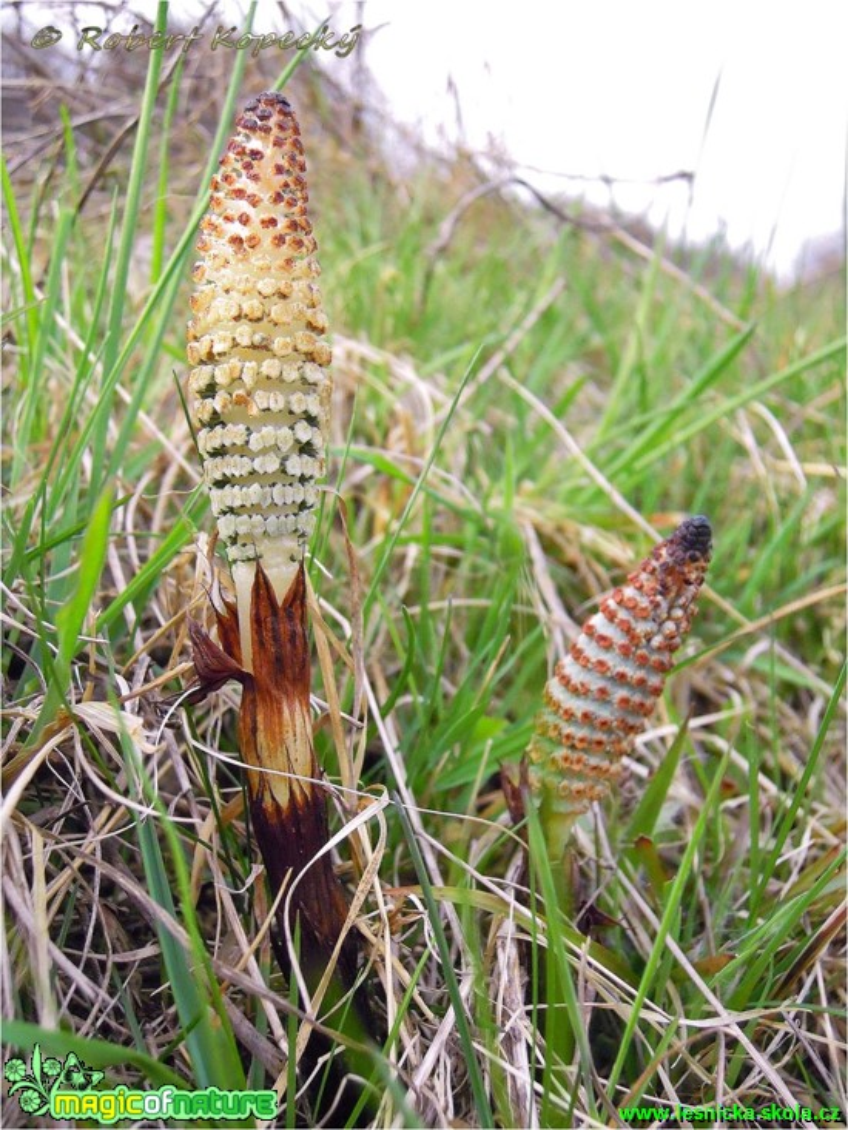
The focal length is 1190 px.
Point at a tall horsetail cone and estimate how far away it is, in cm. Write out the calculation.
Position in the image: (269, 494)
Opposite edges: (250, 105), (306, 968)
Apparent size = √((306 − 250)² + (968 − 105)²) = 865 px
Real size ≈ 9.8 cm
Depth = focal length × real size ÷ apparent size = 1190 × 9.8 ÷ 865 = 13.5 cm
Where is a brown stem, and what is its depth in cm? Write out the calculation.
Position in the image: (284, 762)
Opposite edges: (256, 568), (321, 968)
Apparent size = √((321 − 256)² + (968 − 568)²) = 405 px
Real size ≈ 4.9 cm
Depth = focal length × real size ÷ apparent size = 1190 × 4.9 ÷ 405 = 14.4 cm
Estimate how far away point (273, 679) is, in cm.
14.1
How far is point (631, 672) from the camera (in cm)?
15.5
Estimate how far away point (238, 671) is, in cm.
14.1
